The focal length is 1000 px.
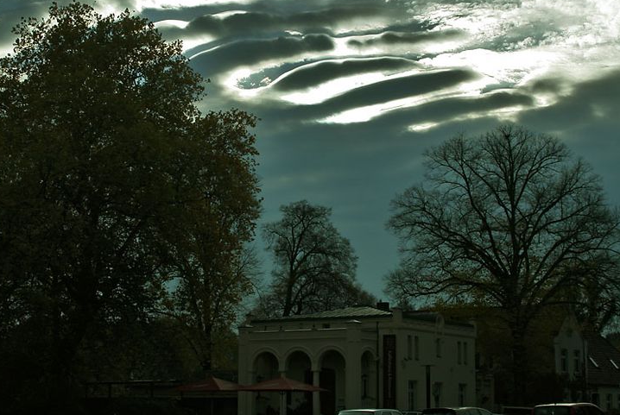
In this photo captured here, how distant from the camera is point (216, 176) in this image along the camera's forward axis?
155ft

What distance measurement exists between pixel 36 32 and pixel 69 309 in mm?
13730

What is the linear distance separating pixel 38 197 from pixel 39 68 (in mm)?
8866

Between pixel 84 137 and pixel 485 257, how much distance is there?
25879mm

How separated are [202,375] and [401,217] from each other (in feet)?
64.4

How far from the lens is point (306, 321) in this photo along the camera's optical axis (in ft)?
189

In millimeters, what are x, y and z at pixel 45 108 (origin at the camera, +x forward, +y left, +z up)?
(44667, 11946, 4484)

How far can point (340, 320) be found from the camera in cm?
5604

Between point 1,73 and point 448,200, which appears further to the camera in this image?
point 448,200

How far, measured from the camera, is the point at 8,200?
130 feet

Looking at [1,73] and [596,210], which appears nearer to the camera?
[1,73]

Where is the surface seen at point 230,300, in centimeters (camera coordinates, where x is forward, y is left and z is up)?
(4748, 380, -444)

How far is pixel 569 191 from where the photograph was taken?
5854 cm

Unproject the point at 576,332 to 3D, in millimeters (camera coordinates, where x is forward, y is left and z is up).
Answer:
(77041, -20243, -9522)

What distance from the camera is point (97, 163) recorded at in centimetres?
4339

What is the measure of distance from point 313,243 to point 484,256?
75.5 ft

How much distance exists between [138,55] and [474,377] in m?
29.6

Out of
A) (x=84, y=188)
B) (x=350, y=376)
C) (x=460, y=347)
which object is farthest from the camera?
(x=460, y=347)

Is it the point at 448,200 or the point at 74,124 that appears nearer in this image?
the point at 74,124

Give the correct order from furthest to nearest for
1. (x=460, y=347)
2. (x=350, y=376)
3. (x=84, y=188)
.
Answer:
1. (x=460, y=347)
2. (x=350, y=376)
3. (x=84, y=188)

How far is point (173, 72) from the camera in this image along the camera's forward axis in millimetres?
48872

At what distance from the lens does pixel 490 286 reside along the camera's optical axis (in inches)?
2290

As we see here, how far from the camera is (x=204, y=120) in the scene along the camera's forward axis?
4973 cm
